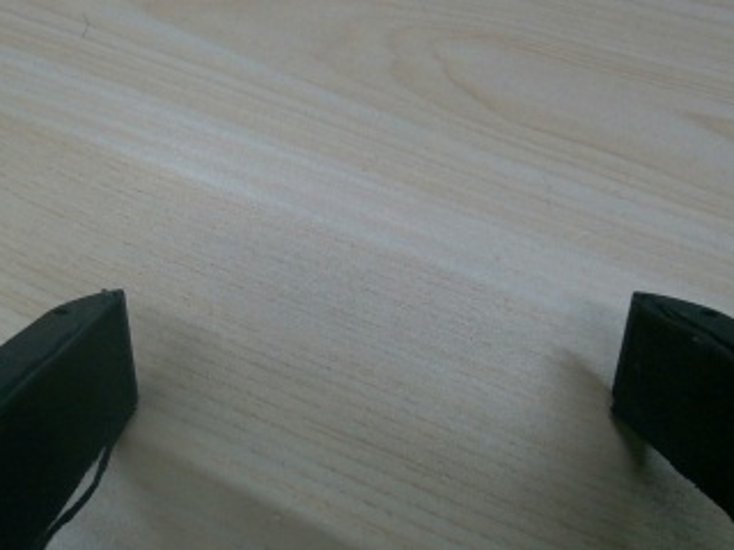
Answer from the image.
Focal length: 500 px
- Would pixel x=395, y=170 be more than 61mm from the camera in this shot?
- Yes
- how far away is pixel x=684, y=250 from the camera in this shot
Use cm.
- ~12.0cm
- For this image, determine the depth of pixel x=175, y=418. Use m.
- ~0.094m
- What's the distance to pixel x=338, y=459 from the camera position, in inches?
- ~3.7in
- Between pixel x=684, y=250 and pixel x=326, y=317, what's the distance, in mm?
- ~84mm
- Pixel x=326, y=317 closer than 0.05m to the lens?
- No
